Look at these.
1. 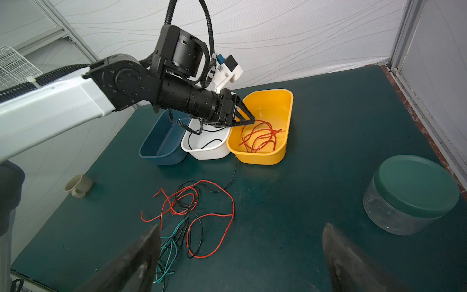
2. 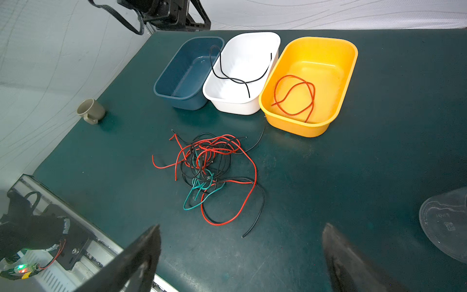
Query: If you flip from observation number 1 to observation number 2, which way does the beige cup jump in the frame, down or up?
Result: up
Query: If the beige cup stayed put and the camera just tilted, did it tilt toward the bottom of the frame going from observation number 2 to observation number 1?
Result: no
